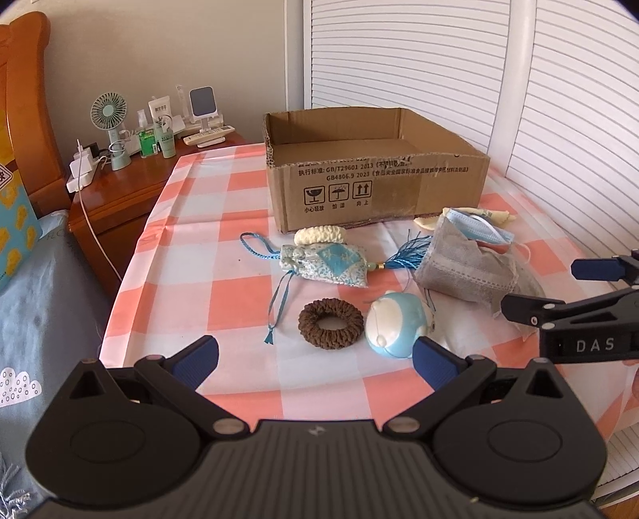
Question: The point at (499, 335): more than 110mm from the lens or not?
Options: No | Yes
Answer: Yes

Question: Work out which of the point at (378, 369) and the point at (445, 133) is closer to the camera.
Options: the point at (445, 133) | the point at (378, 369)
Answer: the point at (378, 369)

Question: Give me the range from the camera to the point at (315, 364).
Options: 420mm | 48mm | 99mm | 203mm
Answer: 203mm

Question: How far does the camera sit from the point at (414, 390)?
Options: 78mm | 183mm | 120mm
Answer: 183mm

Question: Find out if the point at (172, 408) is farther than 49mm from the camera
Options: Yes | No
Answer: Yes

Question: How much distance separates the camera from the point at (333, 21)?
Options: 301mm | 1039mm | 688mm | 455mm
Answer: 688mm

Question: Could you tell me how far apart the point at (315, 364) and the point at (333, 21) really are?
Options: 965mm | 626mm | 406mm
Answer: 965mm

